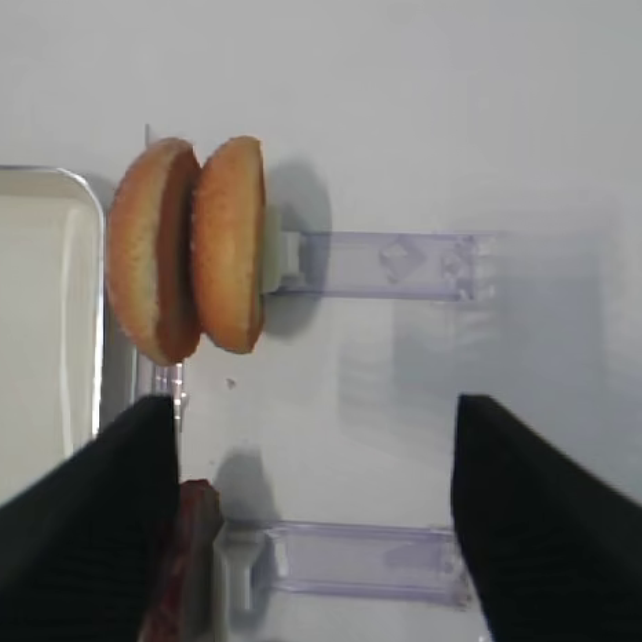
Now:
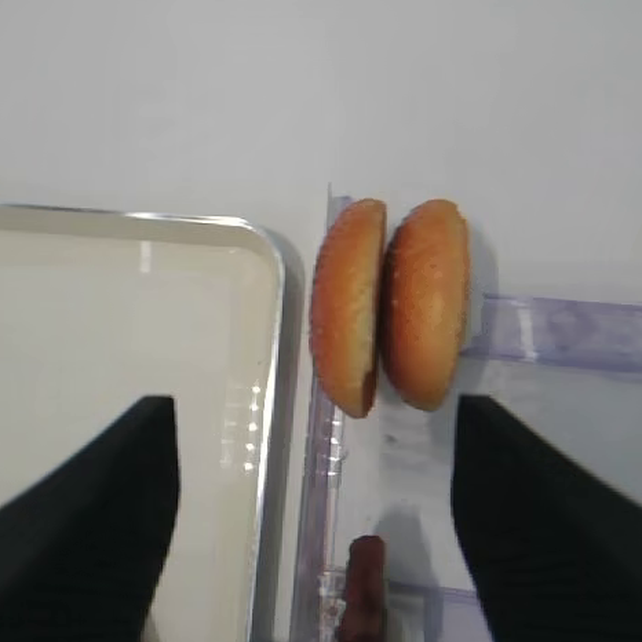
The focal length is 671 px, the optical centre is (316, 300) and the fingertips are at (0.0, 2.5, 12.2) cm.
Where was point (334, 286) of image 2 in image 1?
[118, 234]
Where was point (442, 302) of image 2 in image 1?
[233, 243]
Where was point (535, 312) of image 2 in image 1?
[365, 246]
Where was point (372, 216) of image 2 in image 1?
[161, 158]
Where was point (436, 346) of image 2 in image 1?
[230, 288]
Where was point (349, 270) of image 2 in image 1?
[130, 216]
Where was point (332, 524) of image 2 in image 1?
[180, 469]
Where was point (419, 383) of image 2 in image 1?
[220, 327]
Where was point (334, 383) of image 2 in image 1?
[130, 333]
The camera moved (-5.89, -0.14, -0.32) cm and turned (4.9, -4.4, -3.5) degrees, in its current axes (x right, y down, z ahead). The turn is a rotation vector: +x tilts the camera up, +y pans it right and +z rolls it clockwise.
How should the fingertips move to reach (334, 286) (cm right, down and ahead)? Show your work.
Same point in image 1: (118, 234)
Lens distortion: small
Without the rotation = (118, 234) rotated by (-4.9, 4.4, 3.5) degrees = (176, 282)
Shift in x = 176 - 334 = -158 px
Pixels from centre = 176 - 316 = -140 px
Depth = (focal length × move right - pixels from centre × move ahead) / shift = (671 × (-5.89) - (-140) × (-0.32)) / (-158) = (-3952.19 - 44.8) / (-158) = -3996.99 / (-158) = 25.3 cm
Right of the camera = (x - centre x) × depth / focal length = (334 - 316) × 25.3 / 671 = 0.7 cm
Down from the camera = (y - centre y) × depth / focal length = (286 - 300) × 25.3 / 671 = -0.5 cm
From the fingertips = (right, down, depth) - fingertips = (0.7, -0.5, 25.3) - (0.0, 2.5, 12.2) = (0.7, -3.0, 13.1) cm
If I closed now, would that point be between the fingertips? no
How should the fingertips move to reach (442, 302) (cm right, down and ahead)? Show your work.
Same point in image 1: (233, 243)
Lens distortion: small
Without the rotation = (233, 243) rotated by (-4.9, 4.4, 3.5) degrees = (287, 297)
Shift in x = 287 - 442 = -155 px
Pixels from centre = 287 - 316 = -29 px
Depth = (focal length × move right - pixels from centre × move ahead) / shift = (671 × (-5.89) - (-29) × (-0.32)) / (-155) = (-3952.19 - 9.28) / (-155) = -3961.47 / (-155) = 25.6 cm
Right of the camera = (x - centre x) × depth / focal length = (442 - 316) × 25.6 / 671 = 4.8 cm
Down from the camera = (y - centre y) × depth / focal length = (302 - 300) × 25.6 / 671 = 0.1 cm
From the fingertips = (right, down, depth) - fingertips = (4.8, 0.1, 25.6) - (0.0, 2.5, 12.2) = (4.8, -2.4, 13.4) cm
If I closed now, would that point be between the fingertips? no
